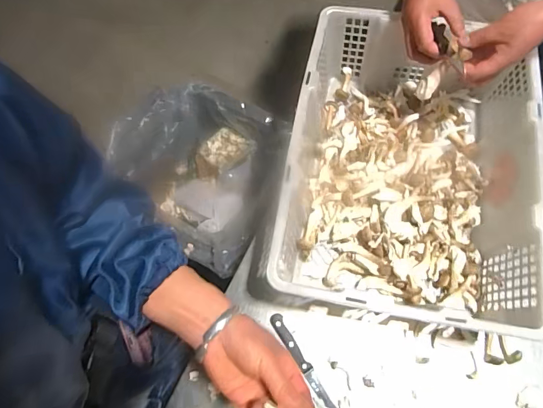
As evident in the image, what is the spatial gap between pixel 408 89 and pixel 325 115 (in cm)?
17.4

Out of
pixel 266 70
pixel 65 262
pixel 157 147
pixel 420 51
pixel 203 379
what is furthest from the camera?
pixel 266 70

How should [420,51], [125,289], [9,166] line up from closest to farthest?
[9,166] → [125,289] → [420,51]

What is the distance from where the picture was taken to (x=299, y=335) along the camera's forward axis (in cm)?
61.8

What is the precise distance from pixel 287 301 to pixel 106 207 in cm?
35.0

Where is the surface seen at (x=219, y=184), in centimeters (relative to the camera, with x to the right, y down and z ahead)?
(-15.2, -6.1, 115.4)

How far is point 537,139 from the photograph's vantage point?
0.544m

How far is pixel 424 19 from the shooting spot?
52.5 cm

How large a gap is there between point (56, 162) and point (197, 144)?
33.01 inches

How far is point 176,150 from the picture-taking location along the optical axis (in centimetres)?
116.4

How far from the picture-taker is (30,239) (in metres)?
0.276

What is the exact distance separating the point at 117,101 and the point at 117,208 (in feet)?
5.270

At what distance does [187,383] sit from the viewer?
2.015ft

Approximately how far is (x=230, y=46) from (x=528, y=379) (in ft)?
5.744

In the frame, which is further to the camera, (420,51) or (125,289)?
(420,51)

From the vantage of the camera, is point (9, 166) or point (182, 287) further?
point (182, 287)

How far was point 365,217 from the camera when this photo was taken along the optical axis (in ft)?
2.146

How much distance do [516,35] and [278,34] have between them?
1493mm

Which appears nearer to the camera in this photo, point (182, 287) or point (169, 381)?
point (182, 287)

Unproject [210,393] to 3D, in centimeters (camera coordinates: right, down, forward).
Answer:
(-9.0, 28.4, 60.5)

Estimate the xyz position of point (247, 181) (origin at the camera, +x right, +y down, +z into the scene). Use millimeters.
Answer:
(-68, -67, 1120)

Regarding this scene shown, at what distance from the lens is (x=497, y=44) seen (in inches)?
20.06

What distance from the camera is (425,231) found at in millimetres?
634
